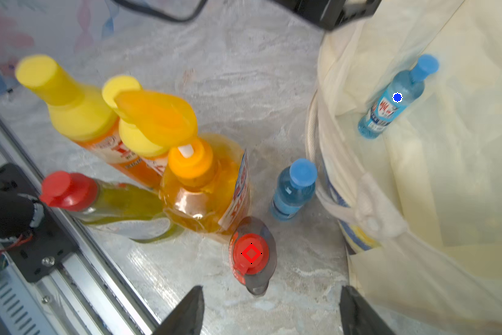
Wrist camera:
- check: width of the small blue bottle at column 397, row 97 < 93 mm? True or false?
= True
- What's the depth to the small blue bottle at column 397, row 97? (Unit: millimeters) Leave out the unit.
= 337
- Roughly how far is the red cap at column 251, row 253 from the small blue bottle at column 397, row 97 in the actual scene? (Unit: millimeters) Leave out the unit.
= 334
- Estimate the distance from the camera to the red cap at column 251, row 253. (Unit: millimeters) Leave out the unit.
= 161
